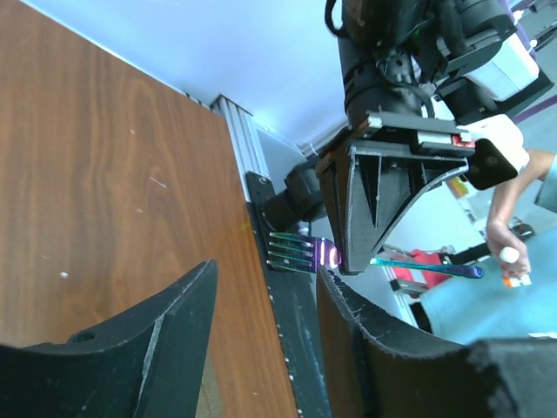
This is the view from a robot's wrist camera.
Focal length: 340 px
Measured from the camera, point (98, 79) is 18.5 in away.
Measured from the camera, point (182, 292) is 4.0 in away.
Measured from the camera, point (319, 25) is 25.3 in away.
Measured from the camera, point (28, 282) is 11.1 in away.
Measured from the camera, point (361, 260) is 8.9 in away.
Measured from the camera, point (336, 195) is 9.7 in away.
